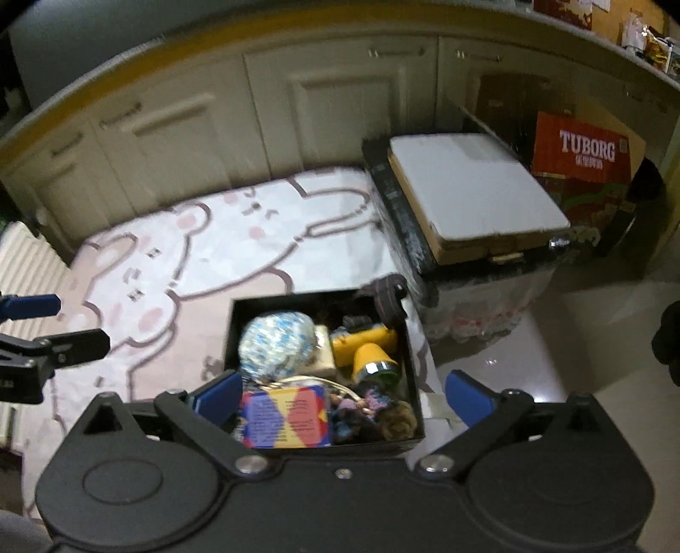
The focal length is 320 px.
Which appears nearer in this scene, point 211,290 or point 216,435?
point 216,435

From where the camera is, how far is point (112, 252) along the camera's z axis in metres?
0.498

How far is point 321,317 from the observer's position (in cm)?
35.1

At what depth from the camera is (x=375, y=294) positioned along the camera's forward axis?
31.5 centimetres

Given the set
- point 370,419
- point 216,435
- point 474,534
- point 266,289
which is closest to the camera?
point 474,534

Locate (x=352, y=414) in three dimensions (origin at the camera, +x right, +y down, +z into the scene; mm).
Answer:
(4, 106, 271)

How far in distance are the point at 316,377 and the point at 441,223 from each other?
0.684 ft

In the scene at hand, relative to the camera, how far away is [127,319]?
403 millimetres

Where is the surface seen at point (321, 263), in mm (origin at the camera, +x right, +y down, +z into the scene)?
(-38, -48, 450)

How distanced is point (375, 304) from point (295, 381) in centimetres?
11.2

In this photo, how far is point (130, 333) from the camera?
388 millimetres

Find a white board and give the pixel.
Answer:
(472, 187)

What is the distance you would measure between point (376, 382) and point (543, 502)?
25.1 centimetres

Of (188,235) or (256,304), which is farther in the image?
(188,235)

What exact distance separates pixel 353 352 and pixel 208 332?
7.88 inches

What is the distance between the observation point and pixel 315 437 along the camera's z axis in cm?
26.2

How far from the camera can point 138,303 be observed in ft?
1.382

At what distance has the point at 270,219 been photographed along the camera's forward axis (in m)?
0.507
